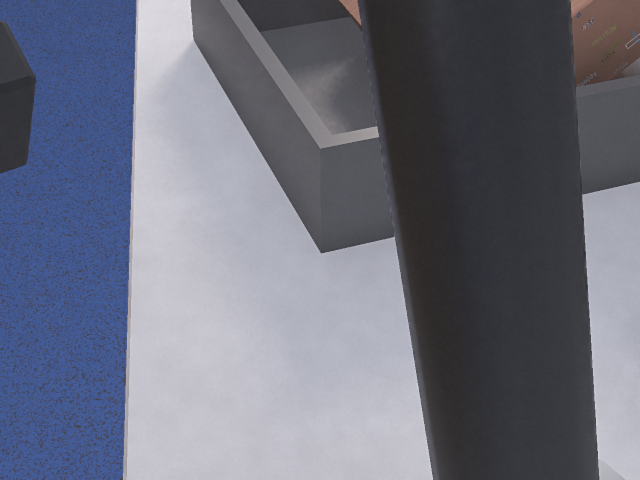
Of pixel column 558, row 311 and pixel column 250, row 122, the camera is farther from pixel column 250, row 122.
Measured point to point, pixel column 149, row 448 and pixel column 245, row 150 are 10.9 in apart.
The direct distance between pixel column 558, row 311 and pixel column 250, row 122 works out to 20.8 in.
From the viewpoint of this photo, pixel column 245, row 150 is 31.2 in away.
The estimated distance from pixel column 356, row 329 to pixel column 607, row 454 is 6.0 in.
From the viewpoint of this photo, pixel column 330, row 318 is 25.7 in away.
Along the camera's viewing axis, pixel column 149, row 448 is 22.6 in out.
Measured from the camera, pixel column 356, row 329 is 25.4 in away.
